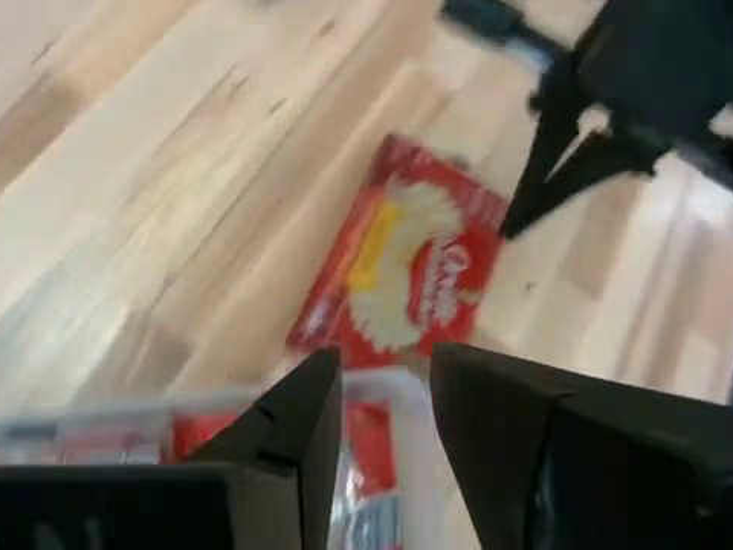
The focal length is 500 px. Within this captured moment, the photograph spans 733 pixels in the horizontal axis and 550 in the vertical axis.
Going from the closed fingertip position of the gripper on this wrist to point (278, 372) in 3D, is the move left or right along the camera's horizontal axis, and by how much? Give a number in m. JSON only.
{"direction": "left", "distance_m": 0.052}

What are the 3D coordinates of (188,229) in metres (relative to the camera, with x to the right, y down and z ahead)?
(-0.100, -0.025, 0.272)

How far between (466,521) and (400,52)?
325mm

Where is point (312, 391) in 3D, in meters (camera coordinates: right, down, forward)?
(-0.009, 0.019, 0.079)

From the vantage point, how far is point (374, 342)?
0.29m

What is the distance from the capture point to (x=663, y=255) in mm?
429

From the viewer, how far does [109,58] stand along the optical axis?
0.28 metres

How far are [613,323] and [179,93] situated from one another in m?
0.35

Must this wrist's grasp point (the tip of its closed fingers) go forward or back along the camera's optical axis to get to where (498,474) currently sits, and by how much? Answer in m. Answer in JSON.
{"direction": "back", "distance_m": 0.040}

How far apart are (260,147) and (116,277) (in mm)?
115

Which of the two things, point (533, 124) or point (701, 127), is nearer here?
point (701, 127)

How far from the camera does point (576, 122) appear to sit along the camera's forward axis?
0.799 feet

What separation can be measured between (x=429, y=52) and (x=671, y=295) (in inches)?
11.01

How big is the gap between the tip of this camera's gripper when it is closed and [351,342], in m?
0.17

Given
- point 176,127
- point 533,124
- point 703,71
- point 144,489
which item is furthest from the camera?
point 533,124

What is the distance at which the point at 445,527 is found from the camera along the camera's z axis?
0.936ft

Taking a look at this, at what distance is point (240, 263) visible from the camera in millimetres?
278

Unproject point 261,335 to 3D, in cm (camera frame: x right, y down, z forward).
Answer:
(-5.8, 3.3, 27.2)

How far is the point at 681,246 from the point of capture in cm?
44.2

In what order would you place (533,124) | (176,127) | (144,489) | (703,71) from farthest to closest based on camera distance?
(533,124) > (176,127) > (703,71) > (144,489)

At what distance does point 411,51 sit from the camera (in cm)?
37.9

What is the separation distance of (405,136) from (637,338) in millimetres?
237

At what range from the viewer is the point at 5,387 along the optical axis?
218 mm

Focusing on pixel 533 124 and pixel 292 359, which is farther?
pixel 533 124

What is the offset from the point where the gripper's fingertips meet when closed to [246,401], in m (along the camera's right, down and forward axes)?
(-0.067, 0.046, 0.147)

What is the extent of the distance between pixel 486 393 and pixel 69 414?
0.734ft

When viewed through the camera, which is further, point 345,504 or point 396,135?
point 396,135
